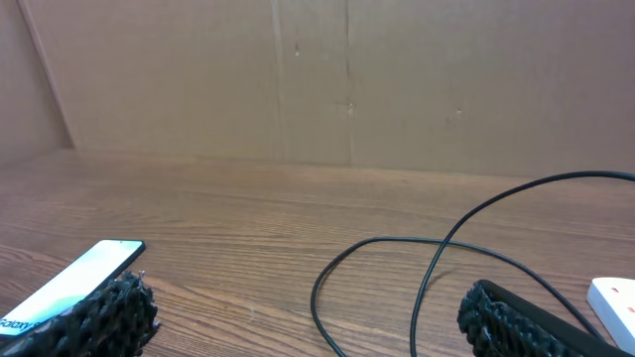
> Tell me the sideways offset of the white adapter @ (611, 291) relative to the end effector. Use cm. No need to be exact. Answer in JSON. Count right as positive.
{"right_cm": 27}
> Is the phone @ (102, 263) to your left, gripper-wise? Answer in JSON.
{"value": true}
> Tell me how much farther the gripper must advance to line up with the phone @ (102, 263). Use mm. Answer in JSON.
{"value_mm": 252}
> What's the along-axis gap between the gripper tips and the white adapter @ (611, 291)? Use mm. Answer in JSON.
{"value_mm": 149}
